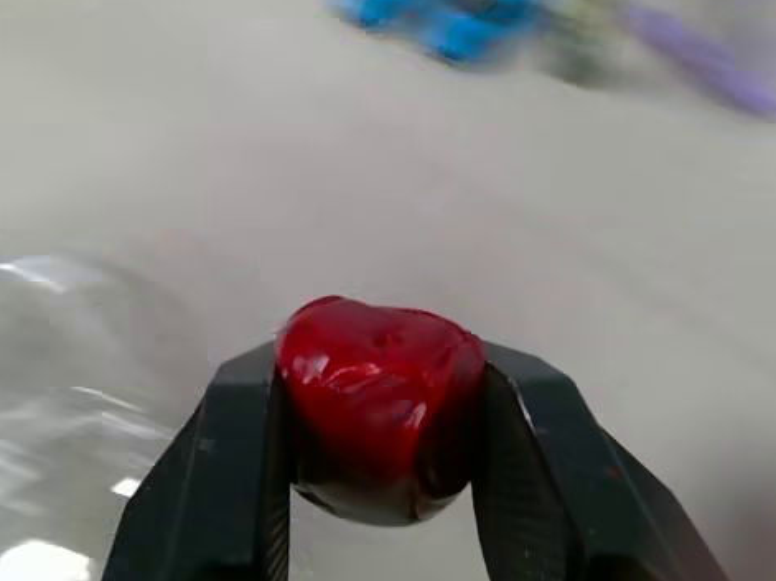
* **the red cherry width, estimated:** 0.023 meters.
